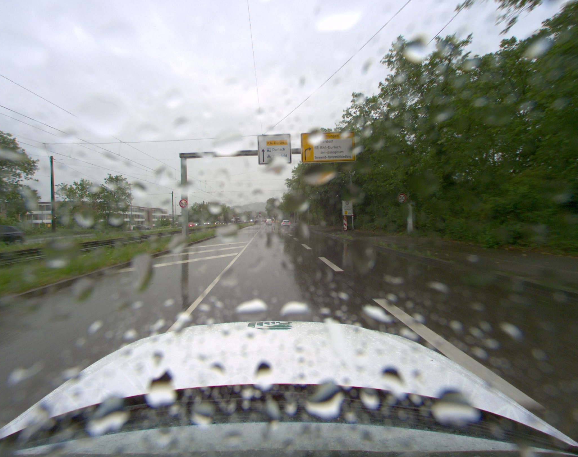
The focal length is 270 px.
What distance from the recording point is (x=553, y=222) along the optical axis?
10.9 m

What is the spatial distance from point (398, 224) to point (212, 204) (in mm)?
14052

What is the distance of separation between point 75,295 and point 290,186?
1403 cm

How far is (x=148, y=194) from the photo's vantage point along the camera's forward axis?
56.6 ft

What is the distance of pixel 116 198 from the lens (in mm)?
49505

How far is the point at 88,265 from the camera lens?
745 cm

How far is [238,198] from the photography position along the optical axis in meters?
18.6

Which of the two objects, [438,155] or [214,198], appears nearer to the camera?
[438,155]

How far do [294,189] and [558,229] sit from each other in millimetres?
12615

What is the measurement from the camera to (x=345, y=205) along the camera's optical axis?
29.7 metres

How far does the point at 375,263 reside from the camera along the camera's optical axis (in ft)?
94.8

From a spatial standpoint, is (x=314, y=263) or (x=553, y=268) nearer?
(x=553, y=268)

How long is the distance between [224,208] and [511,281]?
15.7 m

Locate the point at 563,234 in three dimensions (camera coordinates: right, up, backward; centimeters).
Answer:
(927, -16, -1013)

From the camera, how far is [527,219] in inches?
453

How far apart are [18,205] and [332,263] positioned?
3866 cm

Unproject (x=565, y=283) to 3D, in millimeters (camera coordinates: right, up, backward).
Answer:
(5642, -1093, -6174)

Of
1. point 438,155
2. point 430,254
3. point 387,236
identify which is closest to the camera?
point 430,254

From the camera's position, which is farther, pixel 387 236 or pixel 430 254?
pixel 387 236

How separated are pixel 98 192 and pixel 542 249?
60113mm

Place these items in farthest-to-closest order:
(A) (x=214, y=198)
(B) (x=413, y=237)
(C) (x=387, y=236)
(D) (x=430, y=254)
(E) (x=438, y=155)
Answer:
1. (C) (x=387, y=236)
2. (A) (x=214, y=198)
3. (B) (x=413, y=237)
4. (E) (x=438, y=155)
5. (D) (x=430, y=254)

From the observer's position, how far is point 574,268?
24.9 ft

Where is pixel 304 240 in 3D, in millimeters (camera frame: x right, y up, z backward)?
(947, -801, -18776)
